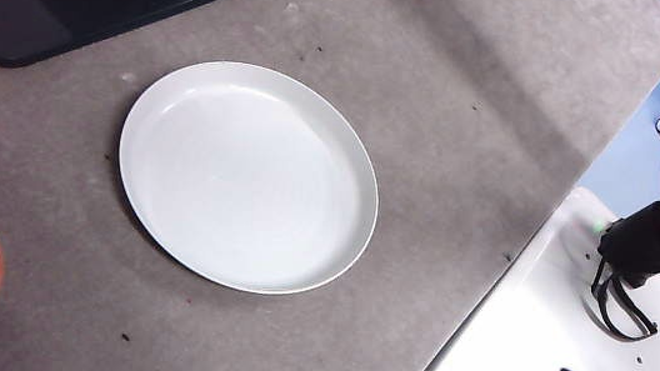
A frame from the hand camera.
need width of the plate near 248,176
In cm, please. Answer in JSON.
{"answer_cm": 18.8}
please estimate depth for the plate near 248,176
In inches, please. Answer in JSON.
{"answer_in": 16.5}
